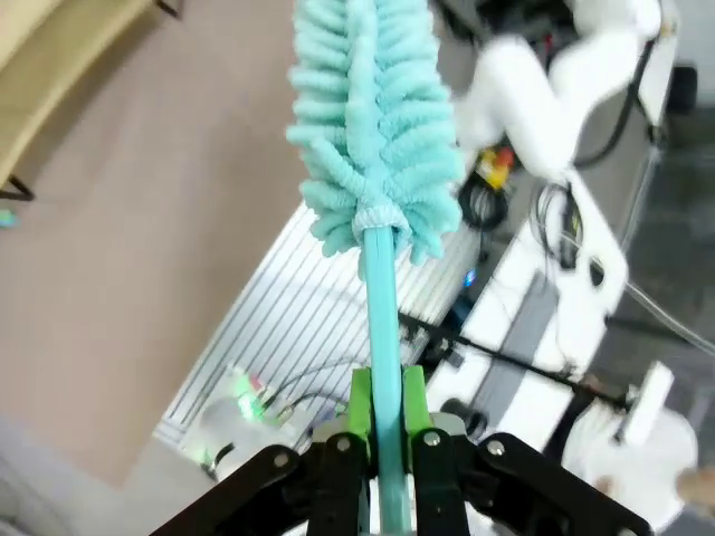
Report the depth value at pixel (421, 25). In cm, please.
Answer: 13.2 centimeters
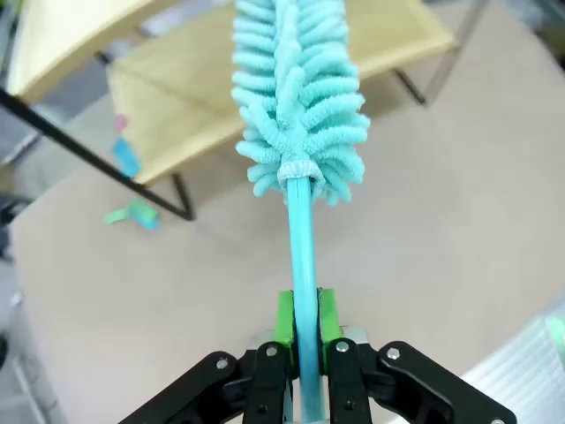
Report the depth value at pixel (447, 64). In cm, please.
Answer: 48.2 centimeters
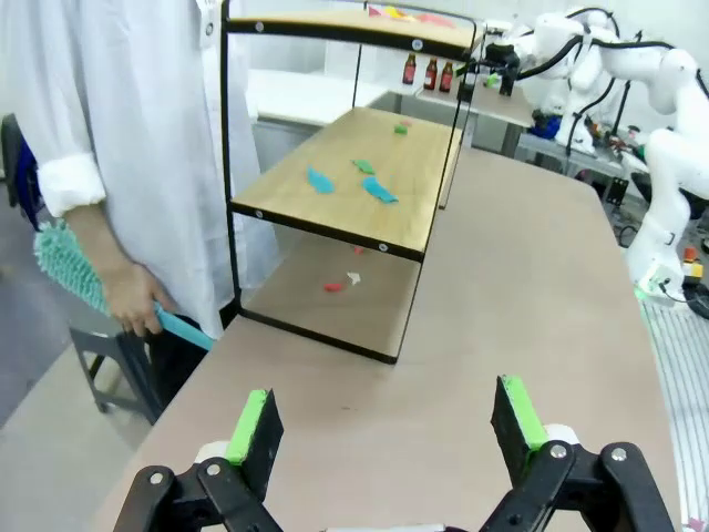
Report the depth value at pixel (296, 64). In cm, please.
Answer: 209.1 centimeters
